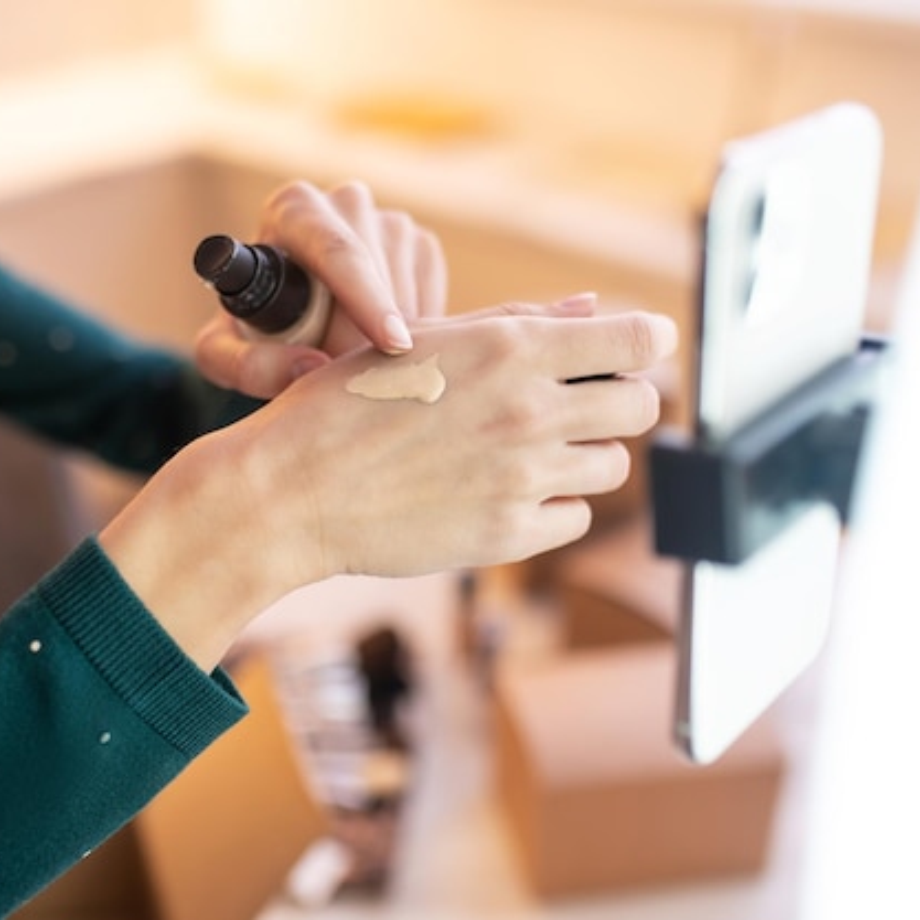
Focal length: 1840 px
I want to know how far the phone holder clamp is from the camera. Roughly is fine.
Its depth is about 468 millimetres.
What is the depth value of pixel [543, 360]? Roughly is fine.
Estimated at 463 millimetres.
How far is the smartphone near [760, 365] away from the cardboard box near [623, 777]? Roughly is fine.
264 millimetres
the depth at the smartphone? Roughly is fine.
465 millimetres from the camera.
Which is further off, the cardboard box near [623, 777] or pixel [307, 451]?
The cardboard box near [623, 777], it's more distant.
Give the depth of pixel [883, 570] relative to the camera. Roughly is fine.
Maybe 438 millimetres.
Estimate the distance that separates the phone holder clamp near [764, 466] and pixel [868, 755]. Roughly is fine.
Around 76 millimetres.
